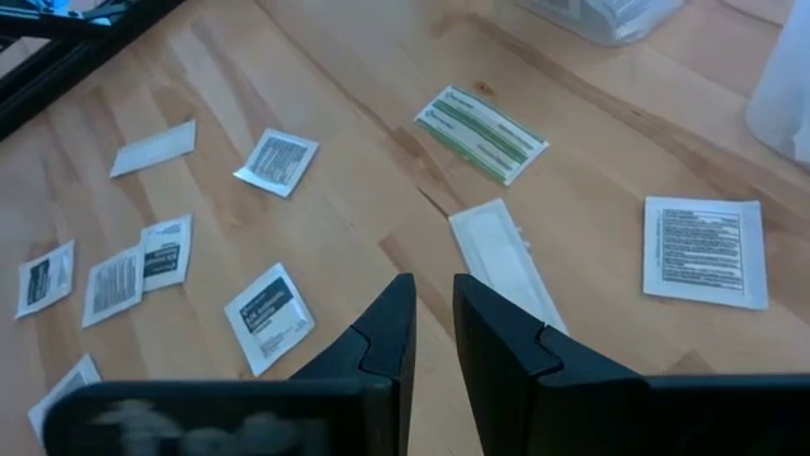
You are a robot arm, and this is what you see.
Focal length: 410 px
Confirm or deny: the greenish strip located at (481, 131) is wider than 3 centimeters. yes
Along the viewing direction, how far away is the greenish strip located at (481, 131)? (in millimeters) 274 millimeters
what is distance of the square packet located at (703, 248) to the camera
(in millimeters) 207 millimeters
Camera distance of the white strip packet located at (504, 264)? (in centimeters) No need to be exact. 24 centimeters
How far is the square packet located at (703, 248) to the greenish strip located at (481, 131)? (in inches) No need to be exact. 6 inches
